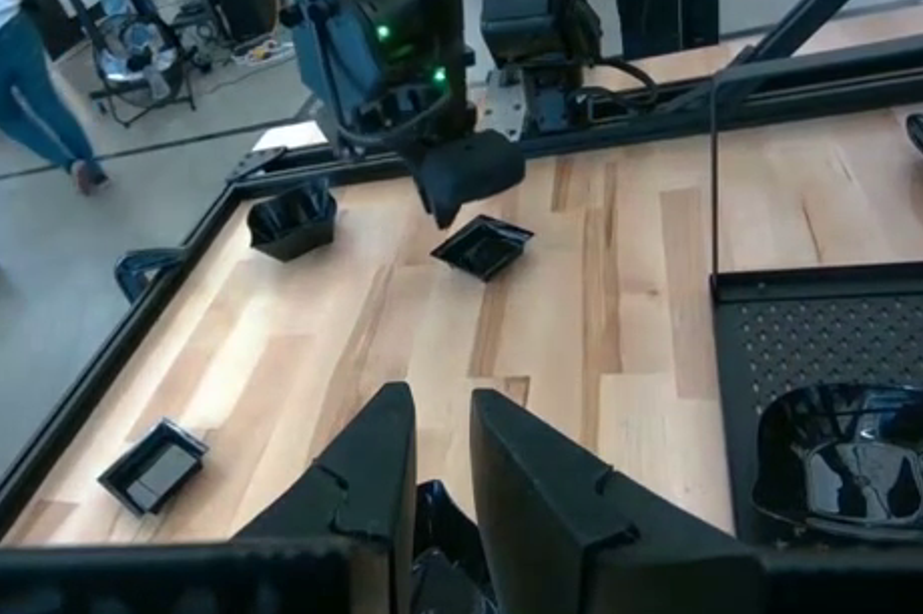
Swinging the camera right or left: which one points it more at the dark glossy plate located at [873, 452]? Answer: right
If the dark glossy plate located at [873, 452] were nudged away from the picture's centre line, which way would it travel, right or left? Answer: right
